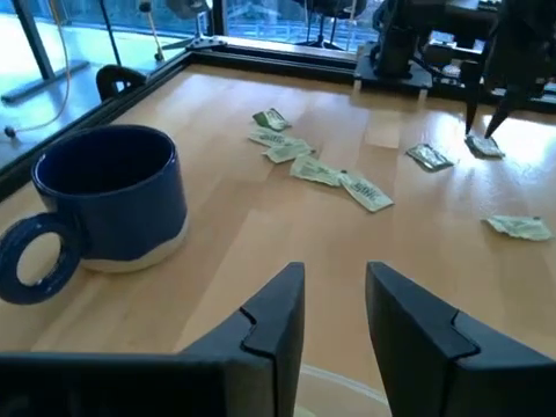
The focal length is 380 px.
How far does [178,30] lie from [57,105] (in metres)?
1.127

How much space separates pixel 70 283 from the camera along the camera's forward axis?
1.019ft

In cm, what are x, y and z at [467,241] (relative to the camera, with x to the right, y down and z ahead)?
(18.6, 3.2, 36.1)

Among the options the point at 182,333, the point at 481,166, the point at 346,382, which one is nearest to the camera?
the point at 346,382

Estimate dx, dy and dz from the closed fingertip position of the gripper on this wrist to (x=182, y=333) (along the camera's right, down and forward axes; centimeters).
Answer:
(-8.4, 7.2, 16.9)

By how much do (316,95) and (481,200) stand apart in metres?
0.316

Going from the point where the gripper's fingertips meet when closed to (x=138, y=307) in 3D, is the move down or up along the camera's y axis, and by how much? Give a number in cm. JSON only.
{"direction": "down", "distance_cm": 5.7}

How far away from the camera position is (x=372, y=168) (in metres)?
0.455

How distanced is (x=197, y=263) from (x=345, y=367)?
5.97 inches

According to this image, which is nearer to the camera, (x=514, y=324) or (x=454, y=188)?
(x=514, y=324)

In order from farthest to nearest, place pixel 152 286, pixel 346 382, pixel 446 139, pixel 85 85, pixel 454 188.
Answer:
pixel 85 85
pixel 446 139
pixel 454 188
pixel 152 286
pixel 346 382

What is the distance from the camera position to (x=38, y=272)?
0.320 m

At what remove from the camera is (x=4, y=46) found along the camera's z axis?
10.311 feet

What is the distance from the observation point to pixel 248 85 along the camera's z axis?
2.105 ft

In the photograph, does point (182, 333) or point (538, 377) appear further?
point (182, 333)

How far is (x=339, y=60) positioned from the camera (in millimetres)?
686

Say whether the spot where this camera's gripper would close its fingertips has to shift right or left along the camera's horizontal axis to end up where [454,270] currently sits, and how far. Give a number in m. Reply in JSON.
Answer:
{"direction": "right", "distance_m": 0.146}

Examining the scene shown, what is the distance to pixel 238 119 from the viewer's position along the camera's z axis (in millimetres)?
543

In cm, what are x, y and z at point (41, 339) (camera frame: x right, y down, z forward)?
(-17.0, 9.5, 27.1)

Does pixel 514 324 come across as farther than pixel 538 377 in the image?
Yes

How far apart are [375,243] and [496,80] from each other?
21.8 cm

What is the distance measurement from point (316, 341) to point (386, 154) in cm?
28.7

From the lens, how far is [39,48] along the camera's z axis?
99.12 inches

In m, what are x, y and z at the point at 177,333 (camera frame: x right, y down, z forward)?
(-0.074, 0.092, 0.277)

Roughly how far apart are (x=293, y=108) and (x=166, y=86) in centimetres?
22.3

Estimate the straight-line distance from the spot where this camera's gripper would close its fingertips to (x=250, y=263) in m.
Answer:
0.230

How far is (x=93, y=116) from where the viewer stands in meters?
0.512
